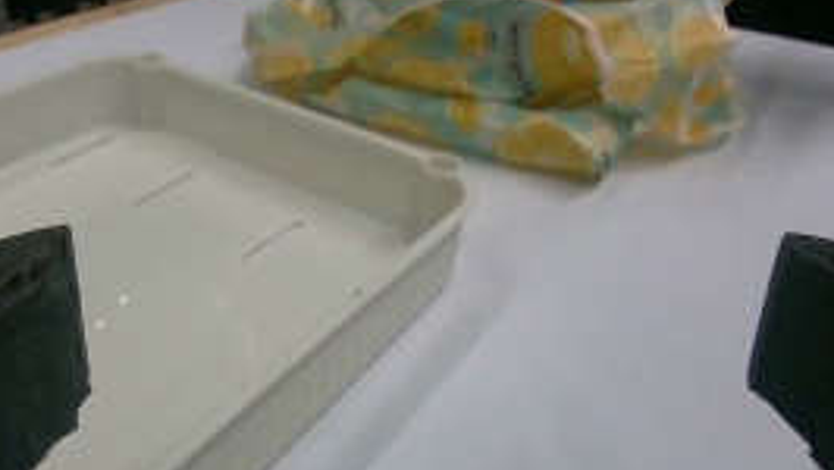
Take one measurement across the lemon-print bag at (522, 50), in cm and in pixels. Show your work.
Actual size ≈ 22.9 cm
Endpoints: (256, 65), (735, 39)
Apparent size = √((735 - 256)² + (65 - 39)²) = 480 px
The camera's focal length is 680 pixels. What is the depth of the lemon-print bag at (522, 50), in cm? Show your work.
Distance = focal length × actual size / apparent size = 680 × 22.9 / 480 = 32.4 cm
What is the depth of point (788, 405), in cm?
8.2
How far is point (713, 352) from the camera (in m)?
0.232
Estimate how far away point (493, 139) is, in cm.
32.4
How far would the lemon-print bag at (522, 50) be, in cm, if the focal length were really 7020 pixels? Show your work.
Distance = focal length × actual size / apparent size = 7020 × 22.9 / 480 = 334.9 cm
